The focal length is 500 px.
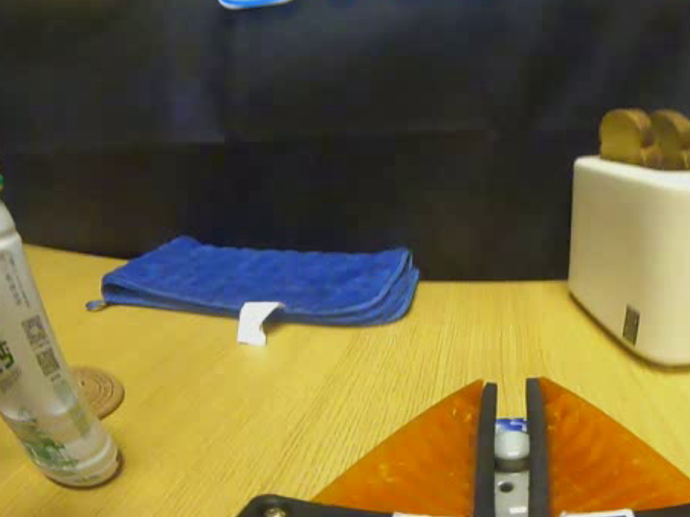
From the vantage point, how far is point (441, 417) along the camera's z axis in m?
0.126

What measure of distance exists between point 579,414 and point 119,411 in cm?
32.1

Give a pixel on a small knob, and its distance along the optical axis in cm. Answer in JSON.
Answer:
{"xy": [509, 446], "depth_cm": 10.6}

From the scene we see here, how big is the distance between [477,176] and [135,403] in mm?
430

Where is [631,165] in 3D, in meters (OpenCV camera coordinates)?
(0.230, -0.082, 0.336)

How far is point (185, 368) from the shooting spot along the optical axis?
0.386 metres

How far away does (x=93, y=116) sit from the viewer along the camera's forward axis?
59.4cm

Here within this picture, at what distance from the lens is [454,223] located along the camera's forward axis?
1.782ft

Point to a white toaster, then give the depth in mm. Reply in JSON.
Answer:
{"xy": [673, 255], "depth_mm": 266}

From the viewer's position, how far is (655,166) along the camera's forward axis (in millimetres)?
313

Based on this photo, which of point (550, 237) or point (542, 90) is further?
point (550, 237)

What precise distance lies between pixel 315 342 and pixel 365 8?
1.308ft

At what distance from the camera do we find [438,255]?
56.2 cm

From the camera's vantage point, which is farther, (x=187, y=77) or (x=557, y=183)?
(x=187, y=77)

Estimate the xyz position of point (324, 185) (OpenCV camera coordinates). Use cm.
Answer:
(-2.6, -9.5, 56.5)

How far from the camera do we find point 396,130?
0.518m

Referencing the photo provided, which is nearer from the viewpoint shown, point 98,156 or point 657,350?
point 657,350

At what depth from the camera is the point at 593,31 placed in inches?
16.73

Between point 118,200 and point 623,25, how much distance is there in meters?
0.703
